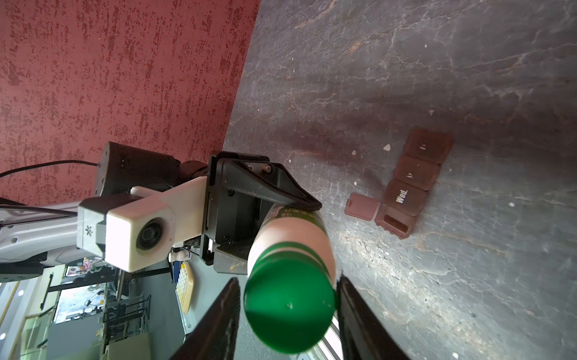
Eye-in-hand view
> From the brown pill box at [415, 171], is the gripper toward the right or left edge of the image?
left
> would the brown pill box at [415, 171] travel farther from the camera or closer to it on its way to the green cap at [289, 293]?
closer
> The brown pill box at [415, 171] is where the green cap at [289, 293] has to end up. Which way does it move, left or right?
right
